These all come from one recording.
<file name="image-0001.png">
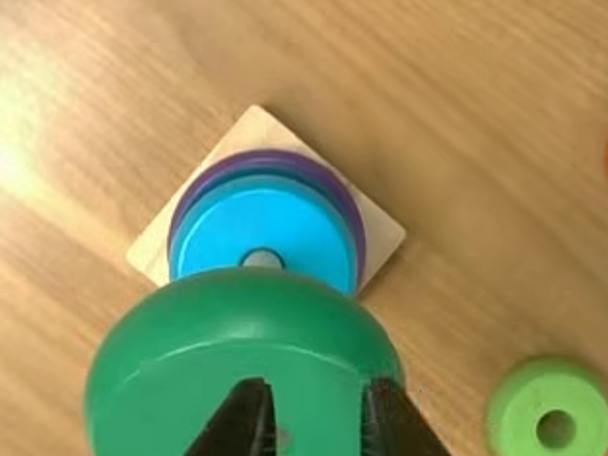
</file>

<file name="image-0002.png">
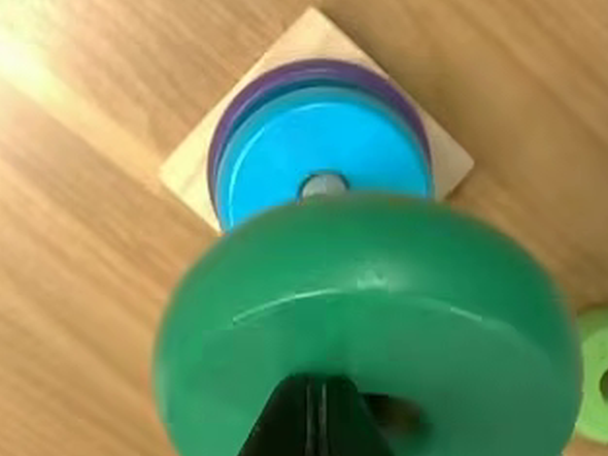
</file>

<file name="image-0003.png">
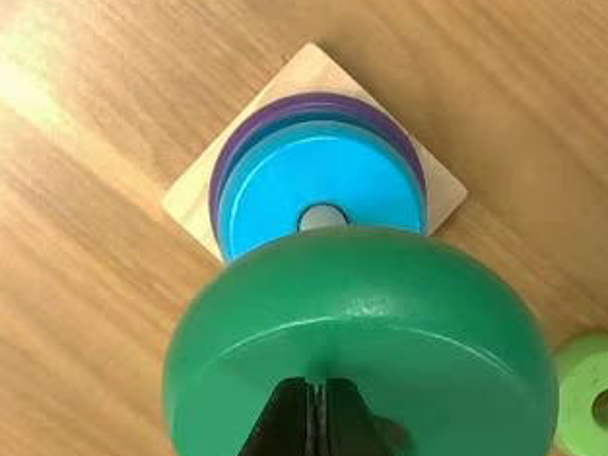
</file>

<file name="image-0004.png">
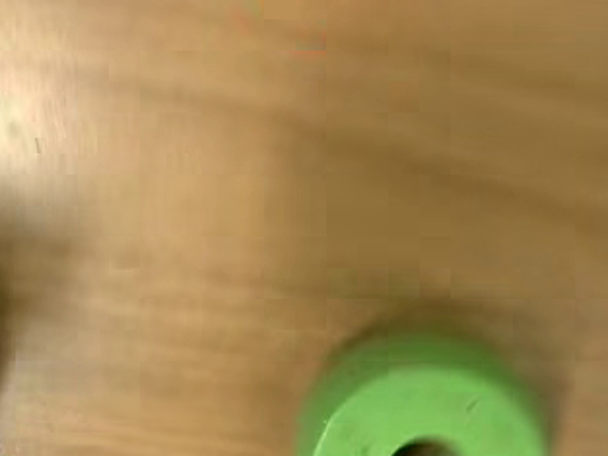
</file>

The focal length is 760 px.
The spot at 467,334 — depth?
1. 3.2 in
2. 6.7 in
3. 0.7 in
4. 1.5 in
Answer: 2
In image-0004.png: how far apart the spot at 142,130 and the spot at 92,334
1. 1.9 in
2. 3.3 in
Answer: 1
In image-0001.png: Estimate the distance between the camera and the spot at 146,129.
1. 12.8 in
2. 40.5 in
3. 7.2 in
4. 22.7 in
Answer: 1
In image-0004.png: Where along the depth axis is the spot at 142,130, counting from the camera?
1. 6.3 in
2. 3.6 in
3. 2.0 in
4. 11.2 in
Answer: 1
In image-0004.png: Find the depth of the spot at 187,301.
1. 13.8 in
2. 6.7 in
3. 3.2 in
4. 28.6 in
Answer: 2
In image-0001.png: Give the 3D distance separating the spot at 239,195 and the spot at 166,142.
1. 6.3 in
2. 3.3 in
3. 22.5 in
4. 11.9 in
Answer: 2
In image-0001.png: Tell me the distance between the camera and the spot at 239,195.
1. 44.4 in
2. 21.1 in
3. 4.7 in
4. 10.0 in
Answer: 4
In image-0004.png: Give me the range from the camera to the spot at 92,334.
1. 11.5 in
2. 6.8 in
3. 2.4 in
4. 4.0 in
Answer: 2
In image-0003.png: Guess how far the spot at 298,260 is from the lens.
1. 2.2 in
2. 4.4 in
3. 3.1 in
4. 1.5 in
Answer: 2
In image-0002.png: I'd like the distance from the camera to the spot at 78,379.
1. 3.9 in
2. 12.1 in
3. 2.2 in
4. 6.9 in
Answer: 2
